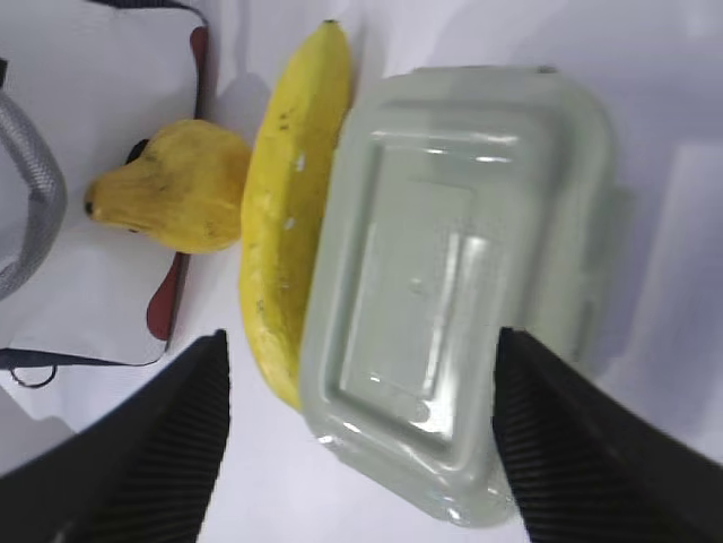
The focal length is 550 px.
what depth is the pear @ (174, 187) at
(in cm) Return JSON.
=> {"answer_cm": 28.1}
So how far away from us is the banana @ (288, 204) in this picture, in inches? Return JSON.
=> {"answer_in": 10.4}
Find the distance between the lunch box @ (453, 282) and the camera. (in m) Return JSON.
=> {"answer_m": 0.173}
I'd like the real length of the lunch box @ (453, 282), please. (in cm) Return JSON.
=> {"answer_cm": 14.2}
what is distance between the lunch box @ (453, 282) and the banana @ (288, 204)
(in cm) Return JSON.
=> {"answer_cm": 11.7}
